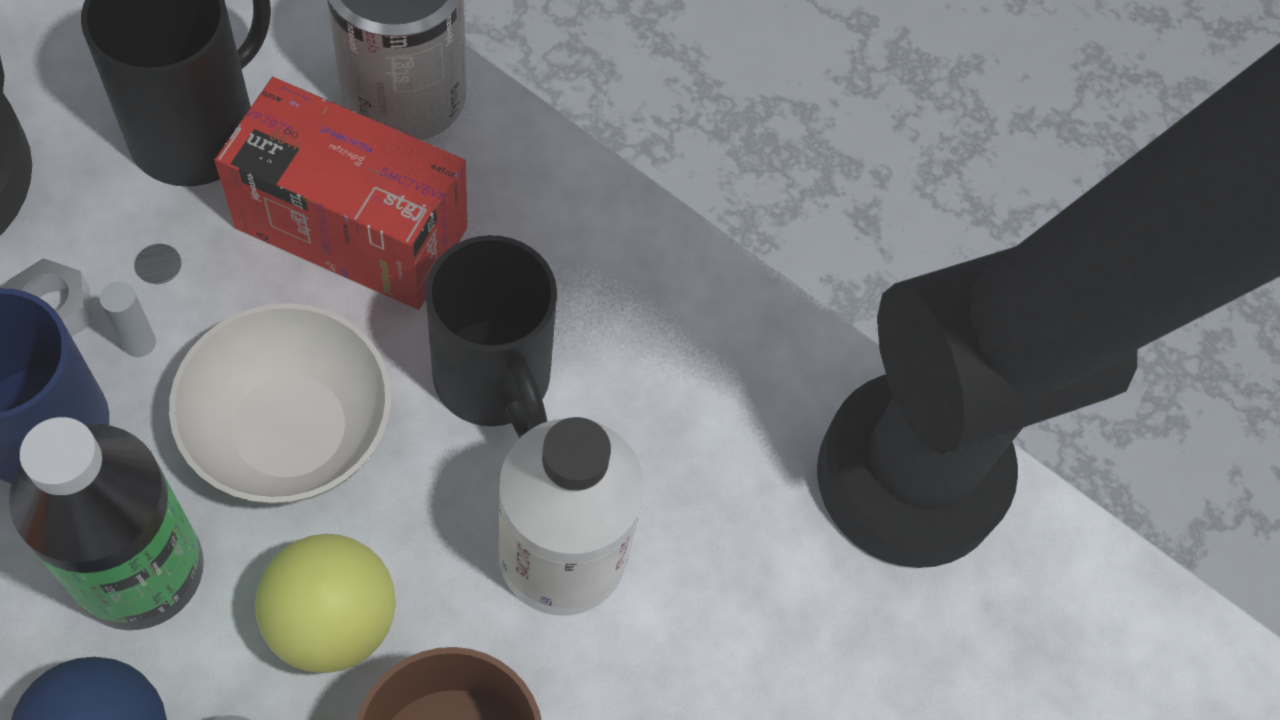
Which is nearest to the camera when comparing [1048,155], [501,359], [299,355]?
[501,359]

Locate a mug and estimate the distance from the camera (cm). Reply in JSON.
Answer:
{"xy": [492, 311], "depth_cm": 83.7}

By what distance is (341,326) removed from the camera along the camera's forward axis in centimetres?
80.4

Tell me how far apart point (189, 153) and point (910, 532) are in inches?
17.49

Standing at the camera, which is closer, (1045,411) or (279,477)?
(1045,411)

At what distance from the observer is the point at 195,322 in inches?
32.92

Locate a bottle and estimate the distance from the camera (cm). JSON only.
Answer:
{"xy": [568, 514], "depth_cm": 68.1}

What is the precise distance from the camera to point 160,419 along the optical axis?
31.89 inches

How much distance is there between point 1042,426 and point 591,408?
1015 mm

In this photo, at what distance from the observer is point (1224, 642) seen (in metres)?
0.81

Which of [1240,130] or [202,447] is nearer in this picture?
[1240,130]

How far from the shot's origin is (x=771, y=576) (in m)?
0.80

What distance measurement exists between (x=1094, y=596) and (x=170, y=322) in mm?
524

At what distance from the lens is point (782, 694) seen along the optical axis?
0.78 meters

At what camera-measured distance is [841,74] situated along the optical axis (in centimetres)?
191.3

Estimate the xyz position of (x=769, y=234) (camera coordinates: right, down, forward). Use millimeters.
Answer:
(154, -149, 1803)

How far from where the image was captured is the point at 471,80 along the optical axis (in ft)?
3.02

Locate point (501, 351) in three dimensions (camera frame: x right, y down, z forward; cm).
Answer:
(-6.8, -0.4, 74.2)

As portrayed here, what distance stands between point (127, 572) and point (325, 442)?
0.480 ft
